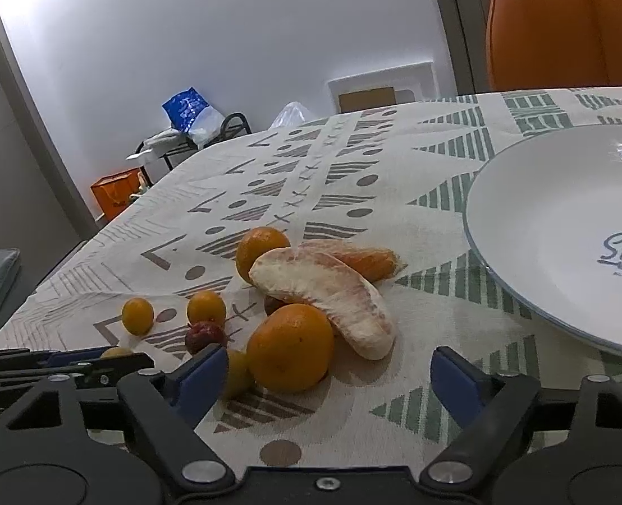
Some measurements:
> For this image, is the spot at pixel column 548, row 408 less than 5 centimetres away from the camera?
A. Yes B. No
B. No
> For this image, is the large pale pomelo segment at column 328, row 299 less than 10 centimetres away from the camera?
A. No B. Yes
A. No
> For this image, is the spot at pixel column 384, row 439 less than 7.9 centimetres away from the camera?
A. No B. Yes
A. No
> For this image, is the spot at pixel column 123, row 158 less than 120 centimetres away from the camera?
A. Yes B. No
B. No
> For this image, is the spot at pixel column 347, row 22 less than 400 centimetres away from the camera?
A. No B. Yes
B. Yes
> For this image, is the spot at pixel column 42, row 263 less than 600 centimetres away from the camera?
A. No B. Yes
B. Yes
